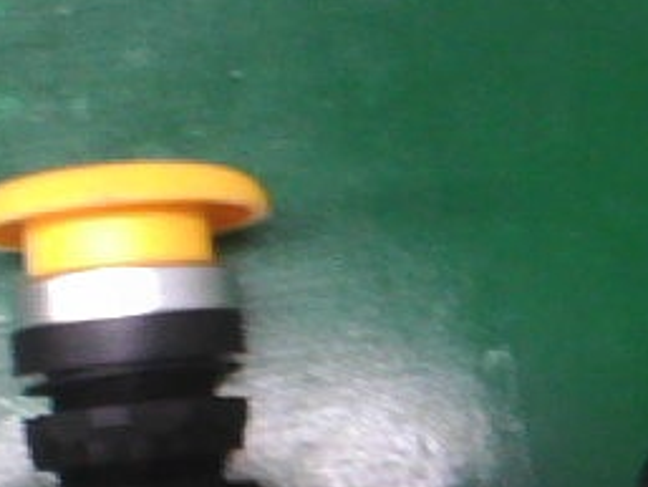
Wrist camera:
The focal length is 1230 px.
depth to pixel column 230, row 475: 174 mm
sensor-to-pixel column 298, row 82 distance: 188 mm
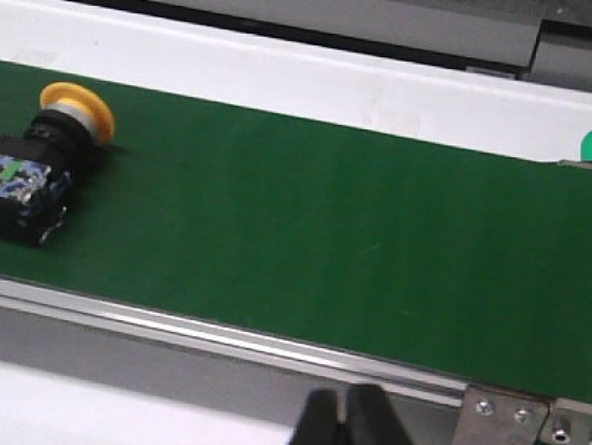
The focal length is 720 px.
depth to pixel column 441, row 356: 296 mm
sensor-to-pixel column 507, row 216 distance: 355 mm
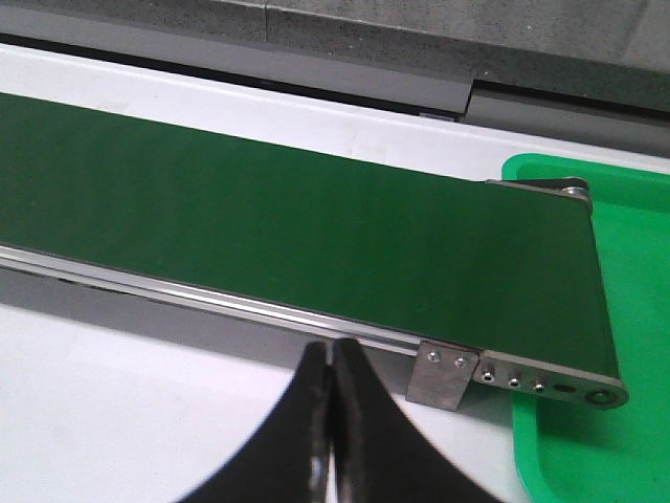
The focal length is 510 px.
depth to pixel column 612, row 216: 472 mm
sensor-to-pixel column 307, row 418 distance: 81 mm
